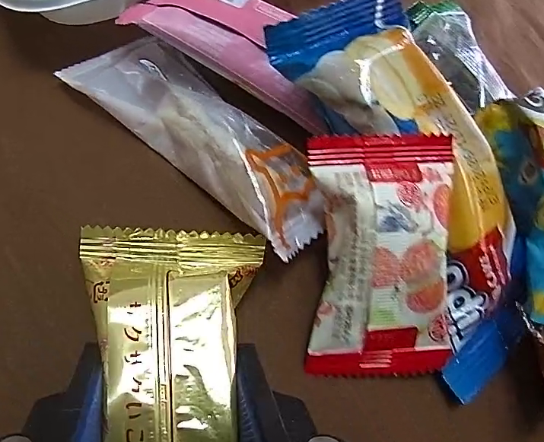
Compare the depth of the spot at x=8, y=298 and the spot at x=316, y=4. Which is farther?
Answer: That's the spot at x=316, y=4.
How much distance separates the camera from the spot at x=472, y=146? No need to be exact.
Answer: It's roughly 16 cm from the lens.
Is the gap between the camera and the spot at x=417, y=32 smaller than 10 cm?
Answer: Nope
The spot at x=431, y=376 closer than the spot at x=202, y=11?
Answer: Yep
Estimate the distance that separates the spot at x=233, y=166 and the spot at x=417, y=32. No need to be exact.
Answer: 14 cm or so.
